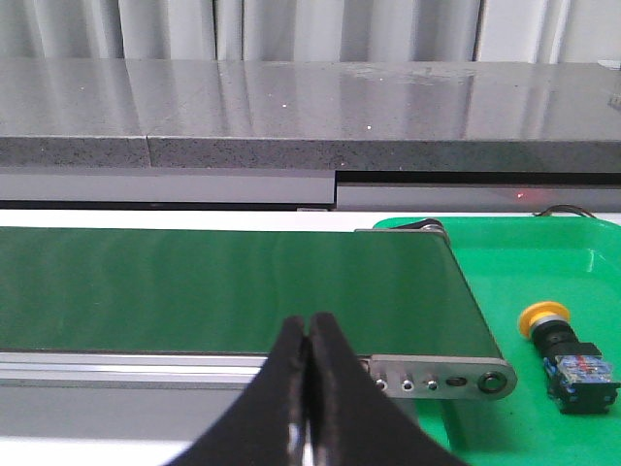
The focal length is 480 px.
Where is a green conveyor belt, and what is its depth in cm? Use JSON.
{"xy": [234, 285], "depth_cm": 33.7}
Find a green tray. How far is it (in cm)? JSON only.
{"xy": [543, 263], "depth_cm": 49.3}
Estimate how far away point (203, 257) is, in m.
0.370
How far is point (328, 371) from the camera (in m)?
0.085
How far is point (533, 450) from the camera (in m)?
0.294
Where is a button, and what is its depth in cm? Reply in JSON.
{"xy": [565, 354], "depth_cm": 33.0}
